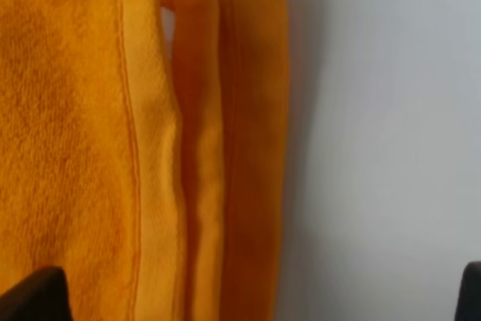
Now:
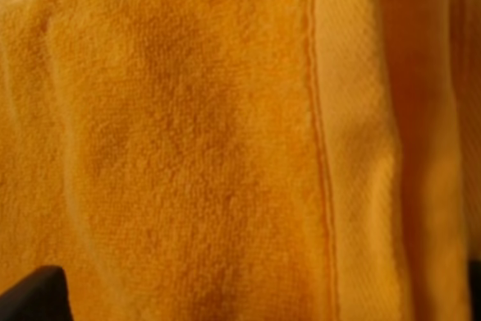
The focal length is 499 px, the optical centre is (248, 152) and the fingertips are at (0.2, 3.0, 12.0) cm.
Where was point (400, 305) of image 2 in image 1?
[177, 225]
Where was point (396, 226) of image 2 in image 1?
[175, 171]
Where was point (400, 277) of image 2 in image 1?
[178, 206]
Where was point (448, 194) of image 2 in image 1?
[212, 150]
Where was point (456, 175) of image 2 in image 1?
[218, 138]
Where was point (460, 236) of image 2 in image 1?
[219, 179]
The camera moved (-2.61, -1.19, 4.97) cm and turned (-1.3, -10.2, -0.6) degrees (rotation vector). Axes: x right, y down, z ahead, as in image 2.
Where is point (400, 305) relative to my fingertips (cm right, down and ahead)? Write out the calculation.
In image 1: (177, 225)
Lens distortion: small
Without the rotation = (177, 225) rotated by (1.3, 10.2, 0.6) degrees = (266, 213)
Shift in x = 266 - 400 = -134 px
Pixels from centre = 266 - 248 = 18 px
Depth = (focal length · move right - pixels from centre · move ahead) / shift = (499 · (-2.61) - 18 · 4.97) / (-134) = (-1302.39 - 89.46) / (-134) = -1391.85 / (-134) = 10.4 cm
Right of the camera = (x - centre x) · depth / focal length = (400 - 248) · 10.4 / 499 = 3.2 cm
Down from the camera = (y - centre y) · depth / focal length = (305 - 152) · 10.4 / 499 = 3.2 cm
From the fingertips = (right, down, depth) - fingertips = (3.2, 3.2, 10.4) - (0.2, 3.0, 12.0) = (3.0, 0.2, -1.6) cm
Between the fingers? maybe
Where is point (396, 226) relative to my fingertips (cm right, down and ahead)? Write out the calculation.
In image 1: (175, 171)
Lens distortion: small
Without the rotation = (175, 171) rotated by (1.3, 10.2, 0.6) degrees = (264, 159)
Shift in x = 264 - 396 = -132 px
Pixels from centre = 264 - 248 = 16 px
Depth = (focal length · move right - pixels from centre · move ahead) / shift = (499 · (-2.61) - 16 · 4.97) / (-132) = (-1302.39 - 79.52) / (-132) = -1381.91 / (-132) = 10.5 cm
Right of the camera = (x - centre x) · depth / focal length = (396 - 248) · 10.5 / 499 = 3.1 cm
Down from the camera = (y - centre y) · depth / focal length = (226 - 152) · 10.5 / 499 = 1.6 cm
From the fingertips = (right, down, depth) - fingertips = (3.1, 1.6, 10.5) - (0.2, 3.0, 12.0) = (2.9, -1.4, -1.5) cm
Between the fingers? no
